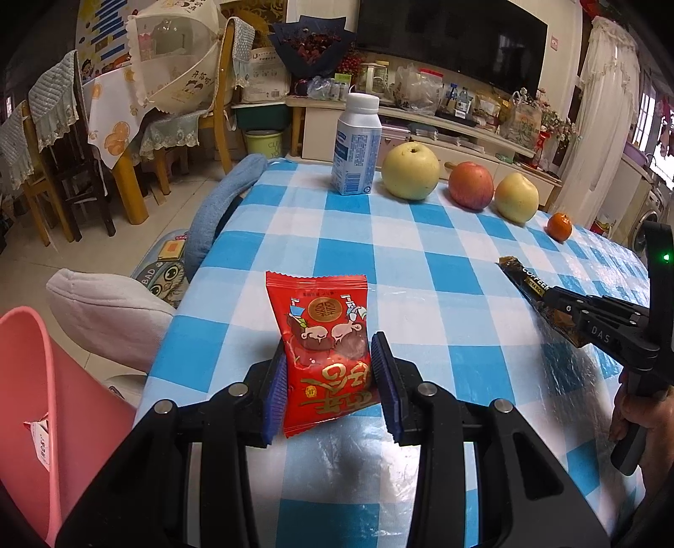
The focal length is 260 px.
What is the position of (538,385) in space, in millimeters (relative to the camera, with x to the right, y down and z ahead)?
(177, 95, 154)

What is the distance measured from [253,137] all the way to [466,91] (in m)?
1.286

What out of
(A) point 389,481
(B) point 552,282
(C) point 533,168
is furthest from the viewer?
(C) point 533,168

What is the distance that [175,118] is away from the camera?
887 mm

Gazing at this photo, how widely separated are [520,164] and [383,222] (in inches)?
60.92

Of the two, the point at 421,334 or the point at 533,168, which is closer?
the point at 421,334

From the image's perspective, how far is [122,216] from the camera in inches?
40.94

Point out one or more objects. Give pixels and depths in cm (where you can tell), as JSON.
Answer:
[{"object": "red snack packet", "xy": [324, 346], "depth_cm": 10.6}, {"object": "grey slipper", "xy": [110, 312]}, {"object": "pink bin", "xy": [51, 413]}, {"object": "blue cushion", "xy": [223, 202], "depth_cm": 29.1}, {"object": "sachet", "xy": [527, 283], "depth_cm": 22.6}, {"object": "blue checked table", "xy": [421, 261], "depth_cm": 25.1}]

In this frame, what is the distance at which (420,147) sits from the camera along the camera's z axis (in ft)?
1.014

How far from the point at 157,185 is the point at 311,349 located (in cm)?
163.2

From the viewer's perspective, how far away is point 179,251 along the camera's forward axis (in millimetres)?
500

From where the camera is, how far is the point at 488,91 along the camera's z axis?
3.591ft

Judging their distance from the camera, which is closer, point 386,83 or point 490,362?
point 490,362

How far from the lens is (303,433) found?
0.132m

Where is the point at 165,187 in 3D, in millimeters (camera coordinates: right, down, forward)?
(-956, -498, 1188)

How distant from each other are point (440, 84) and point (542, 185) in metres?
0.964

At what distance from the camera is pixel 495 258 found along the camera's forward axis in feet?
0.886

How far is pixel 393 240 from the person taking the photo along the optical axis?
27.1cm
